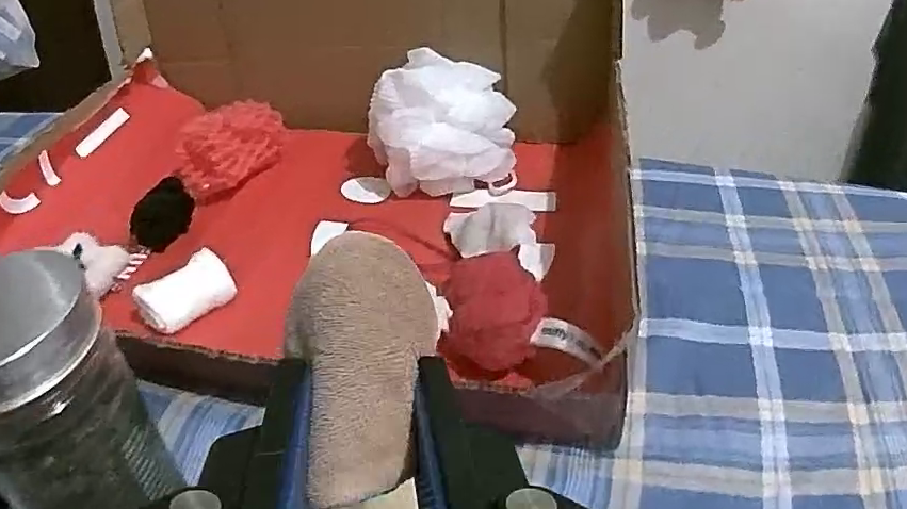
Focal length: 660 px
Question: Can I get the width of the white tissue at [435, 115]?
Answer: 8.6 cm

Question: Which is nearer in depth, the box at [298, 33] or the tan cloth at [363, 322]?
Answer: The tan cloth

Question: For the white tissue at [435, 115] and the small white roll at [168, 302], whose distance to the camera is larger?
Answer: The white tissue

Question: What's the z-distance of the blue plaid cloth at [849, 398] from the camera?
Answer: 22.9 cm

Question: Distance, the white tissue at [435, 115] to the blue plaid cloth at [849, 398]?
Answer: 27.9 cm

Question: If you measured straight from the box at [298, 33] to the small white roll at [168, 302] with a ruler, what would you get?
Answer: 23.5 cm

